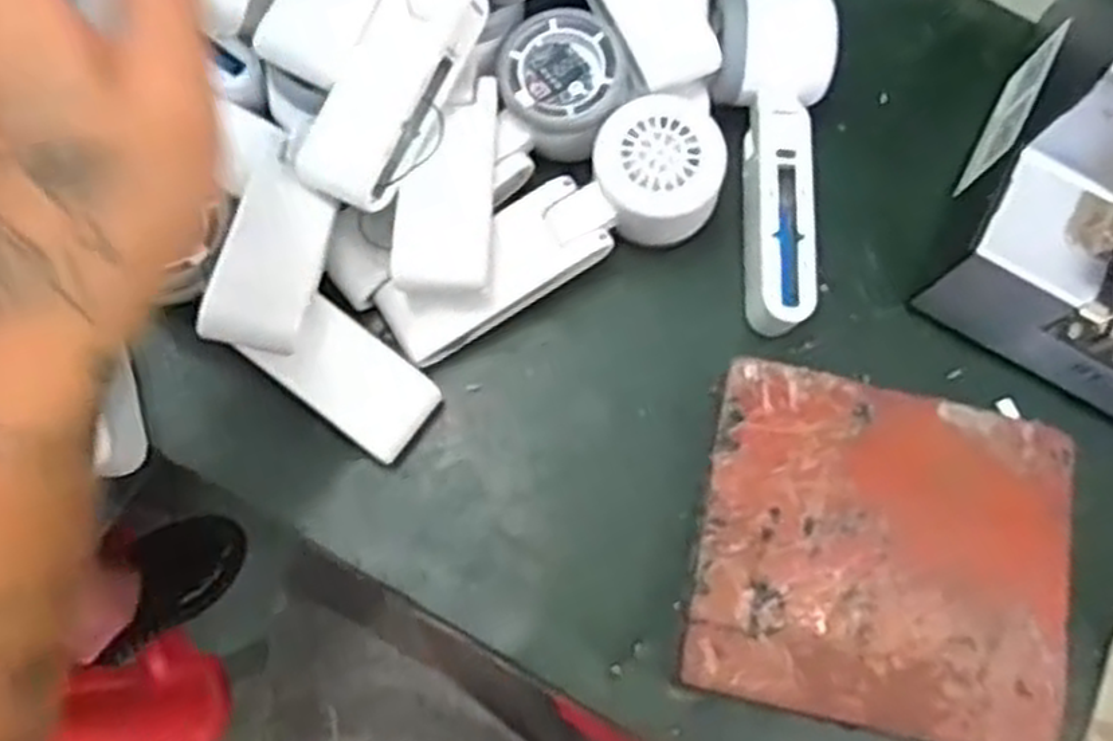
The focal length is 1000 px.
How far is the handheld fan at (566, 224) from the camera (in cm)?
45.4
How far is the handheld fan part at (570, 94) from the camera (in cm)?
46.7
